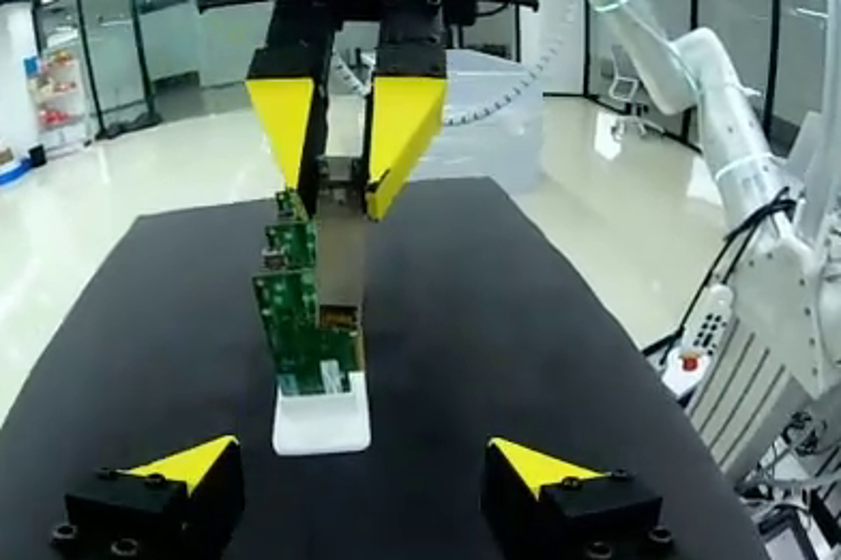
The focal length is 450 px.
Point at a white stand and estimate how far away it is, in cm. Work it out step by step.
Position in the image: (316, 425)
Edges: (275, 418), (367, 410)
Span in the image = sqrt((367 - 275)**2 + (418 - 410)**2) = 92 px
True span ~ 7.9 cm
Distance = focal length * true span / span in the image = 450 * 7.9 / 92 = 38.6 cm
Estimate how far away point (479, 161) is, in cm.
254.5
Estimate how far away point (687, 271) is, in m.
1.96
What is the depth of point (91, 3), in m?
4.22
